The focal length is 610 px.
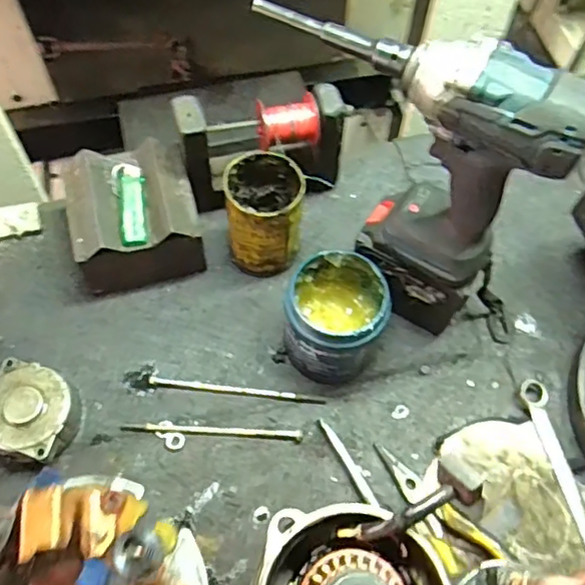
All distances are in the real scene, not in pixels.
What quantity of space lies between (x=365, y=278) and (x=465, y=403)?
15.8 cm

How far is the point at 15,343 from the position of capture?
1.977 ft

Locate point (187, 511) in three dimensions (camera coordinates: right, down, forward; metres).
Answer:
(-0.092, 0.193, 0.537)

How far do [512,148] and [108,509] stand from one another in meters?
0.333

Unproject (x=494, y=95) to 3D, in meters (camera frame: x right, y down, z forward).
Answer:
(0.128, -0.125, 0.386)

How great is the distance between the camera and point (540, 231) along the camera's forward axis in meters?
0.688

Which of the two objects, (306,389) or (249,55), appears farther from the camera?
(249,55)

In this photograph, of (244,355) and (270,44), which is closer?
(244,355)

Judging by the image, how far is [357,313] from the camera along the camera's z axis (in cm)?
59.2

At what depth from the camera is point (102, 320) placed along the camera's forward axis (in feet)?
2.045

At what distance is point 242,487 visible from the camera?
55.1 centimetres

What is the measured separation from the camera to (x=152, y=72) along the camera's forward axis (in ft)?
4.198

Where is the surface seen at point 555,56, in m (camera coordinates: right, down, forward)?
(0.424, -0.380, 0.980)

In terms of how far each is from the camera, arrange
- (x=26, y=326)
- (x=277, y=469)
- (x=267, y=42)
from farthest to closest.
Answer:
(x=267, y=42), (x=26, y=326), (x=277, y=469)

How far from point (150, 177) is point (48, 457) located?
10.77 inches

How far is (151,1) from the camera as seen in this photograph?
2.084 m

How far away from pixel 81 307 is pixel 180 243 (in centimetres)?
12.2

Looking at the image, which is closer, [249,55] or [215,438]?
[215,438]

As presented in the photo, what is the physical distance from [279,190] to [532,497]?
37.3cm

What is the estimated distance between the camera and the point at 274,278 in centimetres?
65.1

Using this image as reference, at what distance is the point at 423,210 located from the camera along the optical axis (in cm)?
53.2

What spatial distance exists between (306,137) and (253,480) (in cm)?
33.2

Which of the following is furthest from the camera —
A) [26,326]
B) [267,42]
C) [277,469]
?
[267,42]
